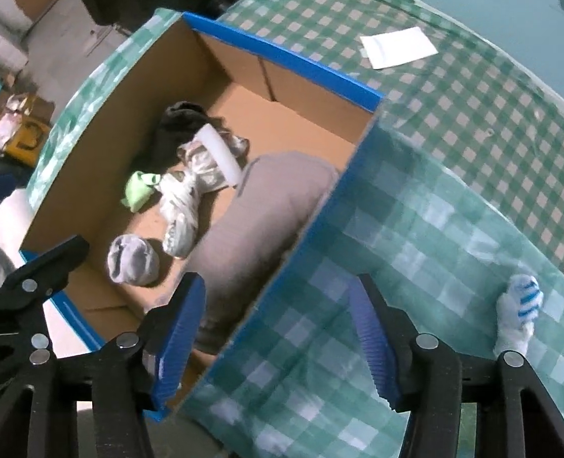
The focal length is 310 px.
Estimate the camera's range to pixel (302,0). (Unit: cm)
Answer:
Approximately 74.7 cm
Measure how far the grey balled cloth at (133,260) and pixel (430,34) are from each other. (Unit: cm)
Answer:
Approximately 86.2 cm
What depth would a depth sensor at the camera report for the grey balled cloth at (133,260) in cm?
Answer:
Approximately 28.9 cm
Pixel (430,34) vs the white foam roll at (221,157): is the first one farther from the camera?
Answer:
Yes
Pixel (55,112): more than 200 cm from the lens or not?
Answer:
No
What's the camera depth reading for pixel (257,359) in cm?
Answer:
Approximately 30.1 cm
What distance is pixel (385,288) from the camera at in cm?
Answer:
Approximately 29.5 cm
